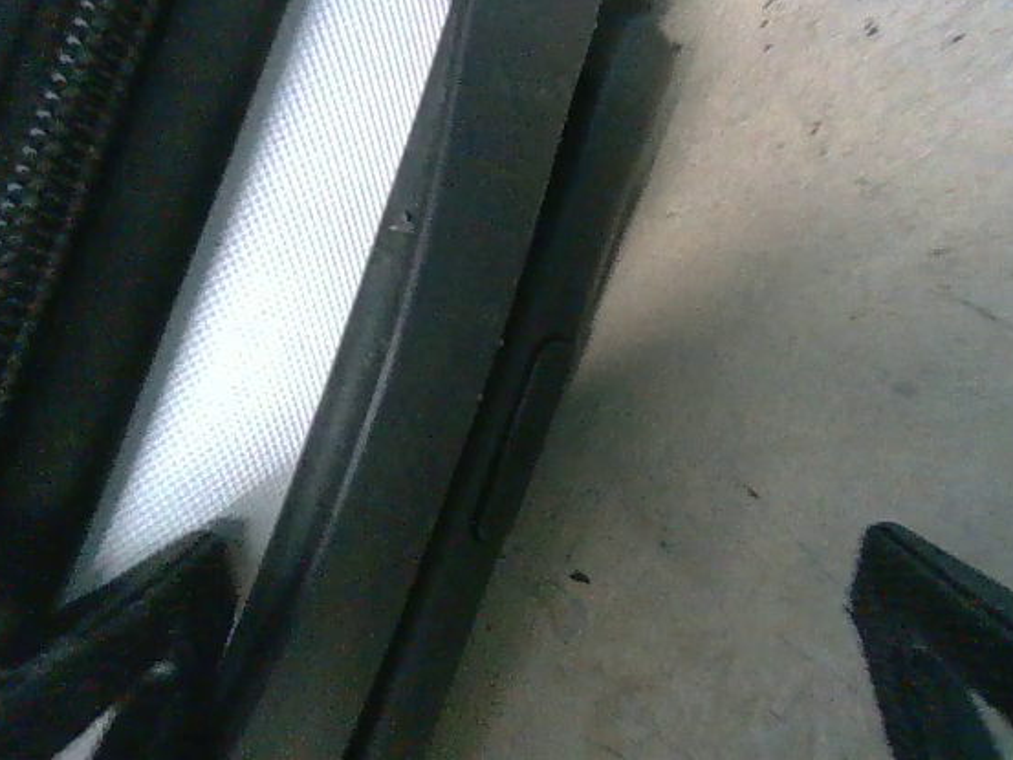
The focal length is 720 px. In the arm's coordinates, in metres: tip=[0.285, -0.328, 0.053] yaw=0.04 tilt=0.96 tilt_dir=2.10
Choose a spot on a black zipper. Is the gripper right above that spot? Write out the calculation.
Black zipper: pixel (8, 266)
Where the gripper would land: (686, 568)
Offset right in the image ≈ -0.030 m
Offset up in the image ≈ 0.031 m
Image right, in the arm's axes = (cos(yaw), sin(yaw)) = (cos(0.04), sin(0.04)) = (0.999, 0.040)
Image up, in the arm's axes = (-sin(yaw), cos(yaw)) = (-0.040, 0.999)
Move = offset right × image right + offset up × image up = -0.030 × (0.999, 0.040) + 0.031 × (-0.040, 0.999) = (-0.031, 0.030) m
New position = tip + move = (0.285, -0.328) + (-0.031, 0.030) = (0.254, -0.298) m
Distance to move = √((-0.031)² + 0.030²) = 0.043 m
Lined up (within 0.02 m)? 0.043 ≥ 0.02, so no
